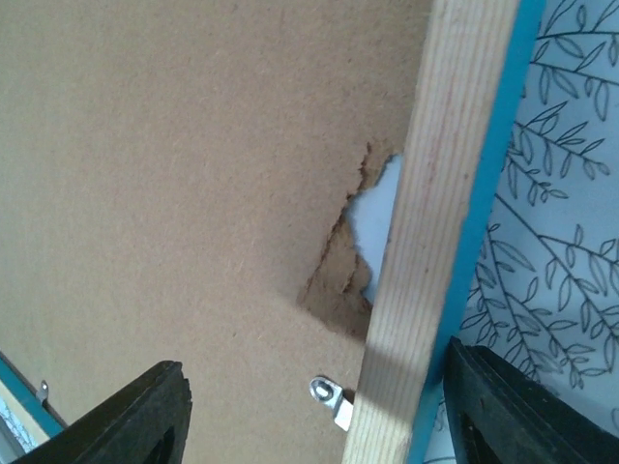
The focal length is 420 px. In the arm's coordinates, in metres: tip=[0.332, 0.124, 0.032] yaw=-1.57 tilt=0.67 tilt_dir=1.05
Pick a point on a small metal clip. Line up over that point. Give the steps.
Small metal clip: pixel (326, 391)
Going straight down, the gripper lands at: (355, 355)
Error right in the image ≈ -0.009 m
Error up in the image ≈ -0.012 m
Image right, in the arm's axes = (cos(yaw), sin(yaw)) = (cos(-1.57), sin(-1.57)) = (0.001, -1.000)
Image up, in the arm's axes = (-sin(yaw), cos(yaw)) = (1.000, 0.001)
Move = error right × image right + error up × image up = -0.009 × (0.001, -1.000) + (-0.012) × (1.000, 0.001) = (-0.012, 0.009) m
New position = tip + move = (0.332, 0.124) + (-0.012, 0.009) = (0.320, 0.133) m
Length of the move = √((-0.012)² + 0.009²) = 0.015 m
Already lined up (within 0.02 m)? 0.015 < 0.02, so yes
